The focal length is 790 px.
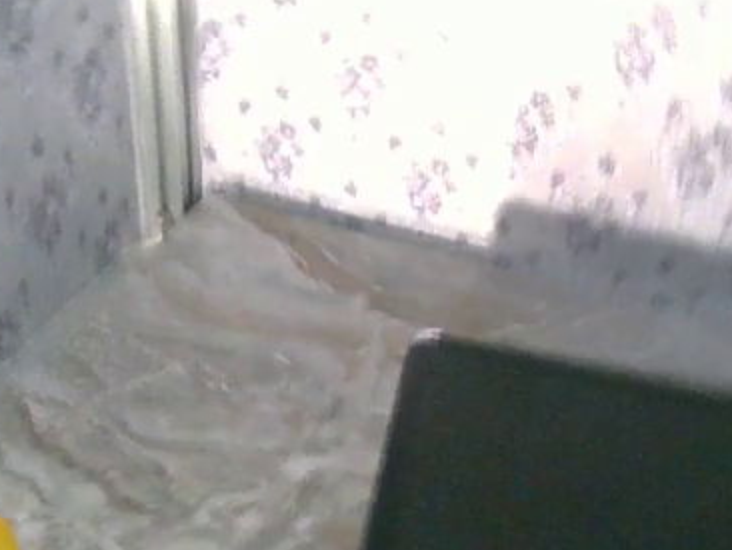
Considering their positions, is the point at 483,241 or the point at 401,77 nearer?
the point at 401,77

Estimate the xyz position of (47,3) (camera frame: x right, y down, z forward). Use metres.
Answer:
(-0.181, -0.155, 0.449)

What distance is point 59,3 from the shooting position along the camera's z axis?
0.458m

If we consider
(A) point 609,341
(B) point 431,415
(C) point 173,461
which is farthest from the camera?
(A) point 609,341

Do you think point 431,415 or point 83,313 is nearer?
point 431,415

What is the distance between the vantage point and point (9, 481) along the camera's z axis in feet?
1.224

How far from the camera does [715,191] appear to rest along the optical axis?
1.641ft

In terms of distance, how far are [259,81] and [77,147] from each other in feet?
0.440

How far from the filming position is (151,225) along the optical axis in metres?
0.607

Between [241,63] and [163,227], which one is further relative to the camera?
[163,227]

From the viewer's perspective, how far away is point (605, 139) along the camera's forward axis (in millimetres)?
505

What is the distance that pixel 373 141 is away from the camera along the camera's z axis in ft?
1.838

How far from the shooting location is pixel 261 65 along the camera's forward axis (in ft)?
1.824

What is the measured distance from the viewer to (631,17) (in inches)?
18.11

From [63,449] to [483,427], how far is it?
20.7 centimetres

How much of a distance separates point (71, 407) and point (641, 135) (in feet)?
1.231

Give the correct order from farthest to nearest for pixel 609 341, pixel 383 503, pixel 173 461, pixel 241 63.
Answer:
pixel 241 63, pixel 609 341, pixel 173 461, pixel 383 503

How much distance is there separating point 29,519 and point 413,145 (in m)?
0.334

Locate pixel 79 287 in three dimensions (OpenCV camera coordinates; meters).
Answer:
(-0.198, 0.008, 0.550)

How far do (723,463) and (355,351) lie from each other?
8.38 inches

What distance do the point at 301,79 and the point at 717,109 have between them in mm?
276

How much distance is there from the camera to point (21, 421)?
15.87 inches

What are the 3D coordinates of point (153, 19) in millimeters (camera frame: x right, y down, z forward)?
(-144, -174, 535)
